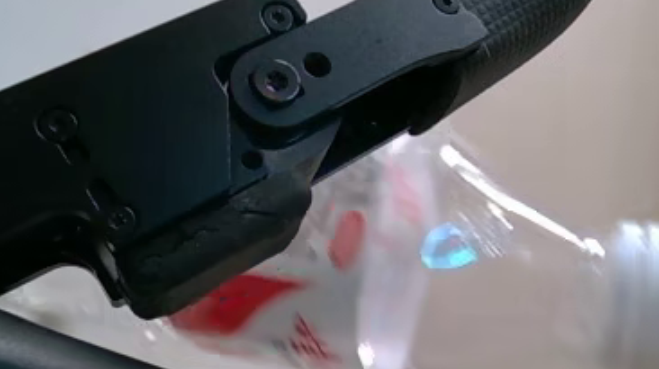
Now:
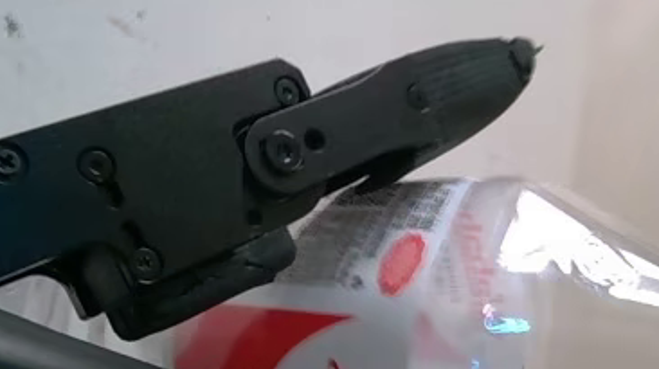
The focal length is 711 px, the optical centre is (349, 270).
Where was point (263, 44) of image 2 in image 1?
out of view
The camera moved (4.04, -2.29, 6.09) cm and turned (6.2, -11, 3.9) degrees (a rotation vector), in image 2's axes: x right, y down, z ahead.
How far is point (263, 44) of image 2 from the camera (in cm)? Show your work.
Same point in image 1: out of view, so can't triangulate
Depth by eye ≈ 23.8 cm
